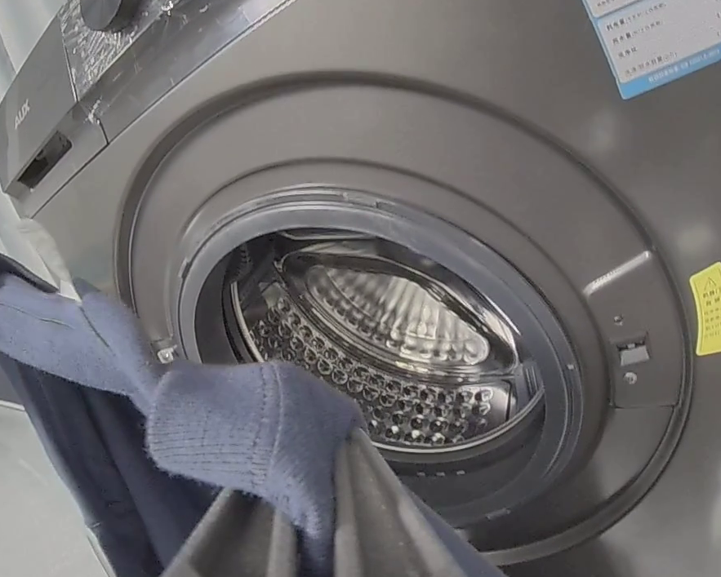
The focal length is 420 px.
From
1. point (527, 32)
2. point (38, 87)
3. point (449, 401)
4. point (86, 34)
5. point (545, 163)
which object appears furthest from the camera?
point (449, 401)

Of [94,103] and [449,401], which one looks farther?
[449,401]

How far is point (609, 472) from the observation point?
0.288 m

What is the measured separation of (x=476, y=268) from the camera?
0.792 ft

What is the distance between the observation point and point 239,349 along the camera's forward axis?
450 mm

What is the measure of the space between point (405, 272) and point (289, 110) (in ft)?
1.304

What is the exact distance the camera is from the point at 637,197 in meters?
0.190

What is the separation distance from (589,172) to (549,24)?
2.92 inches

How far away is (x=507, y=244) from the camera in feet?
0.770

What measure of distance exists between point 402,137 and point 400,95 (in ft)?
0.078

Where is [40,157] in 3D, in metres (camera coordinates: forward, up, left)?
(0.319, 0.113, 0.302)

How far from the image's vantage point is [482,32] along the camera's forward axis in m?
0.172

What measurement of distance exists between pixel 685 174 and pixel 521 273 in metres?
0.101

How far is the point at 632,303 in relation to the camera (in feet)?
0.731

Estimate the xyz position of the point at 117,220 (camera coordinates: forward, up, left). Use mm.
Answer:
(327, 53, 209)

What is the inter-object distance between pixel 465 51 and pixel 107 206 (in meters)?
0.310

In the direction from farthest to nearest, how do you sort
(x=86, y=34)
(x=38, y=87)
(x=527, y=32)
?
(x=38, y=87) → (x=86, y=34) → (x=527, y=32)

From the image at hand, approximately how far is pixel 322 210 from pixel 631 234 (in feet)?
0.567

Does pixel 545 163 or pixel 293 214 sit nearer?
pixel 545 163

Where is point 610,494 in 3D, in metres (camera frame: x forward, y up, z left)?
(0.299, -0.164, -0.192)

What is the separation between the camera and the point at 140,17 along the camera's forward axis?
210mm

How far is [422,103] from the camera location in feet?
0.670
